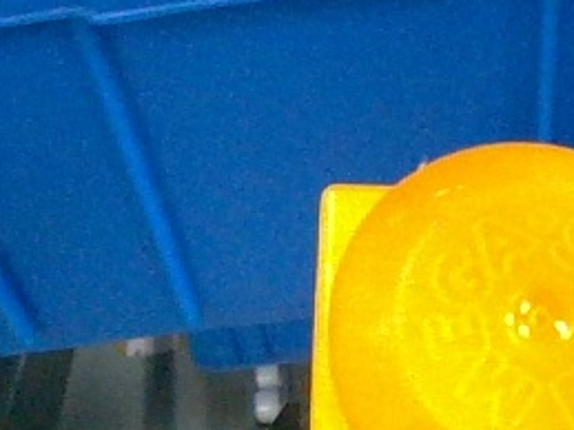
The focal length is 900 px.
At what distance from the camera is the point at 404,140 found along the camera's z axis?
10.81 inches

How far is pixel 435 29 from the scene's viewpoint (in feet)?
0.820

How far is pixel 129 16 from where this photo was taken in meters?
0.243

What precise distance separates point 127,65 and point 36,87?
0.030m

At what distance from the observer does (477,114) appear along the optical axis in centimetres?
27.4

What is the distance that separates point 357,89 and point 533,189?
0.198m

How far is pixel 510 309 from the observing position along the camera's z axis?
0.062 metres

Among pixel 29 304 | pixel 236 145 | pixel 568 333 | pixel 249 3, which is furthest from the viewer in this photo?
pixel 29 304

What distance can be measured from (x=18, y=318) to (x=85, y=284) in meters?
0.028

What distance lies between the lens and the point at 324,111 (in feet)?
0.881

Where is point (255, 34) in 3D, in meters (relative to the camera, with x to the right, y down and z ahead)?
(-0.008, -0.049, 0.246)

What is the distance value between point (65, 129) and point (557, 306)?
0.241m

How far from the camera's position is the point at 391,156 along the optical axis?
28.0 centimetres

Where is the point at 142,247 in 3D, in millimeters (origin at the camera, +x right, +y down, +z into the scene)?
(-51, 11, 329)

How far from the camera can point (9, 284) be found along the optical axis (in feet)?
1.105

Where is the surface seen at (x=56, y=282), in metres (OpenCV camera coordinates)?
(-0.084, 0.025, 0.343)

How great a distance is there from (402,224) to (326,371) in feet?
0.045

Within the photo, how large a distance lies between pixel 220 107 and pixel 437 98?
0.064 metres

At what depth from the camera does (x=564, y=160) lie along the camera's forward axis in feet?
0.227

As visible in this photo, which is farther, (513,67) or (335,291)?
(513,67)

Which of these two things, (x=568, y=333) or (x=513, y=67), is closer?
(x=568, y=333)

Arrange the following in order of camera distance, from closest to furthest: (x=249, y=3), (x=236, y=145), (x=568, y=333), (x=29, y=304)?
(x=568, y=333)
(x=249, y=3)
(x=236, y=145)
(x=29, y=304)
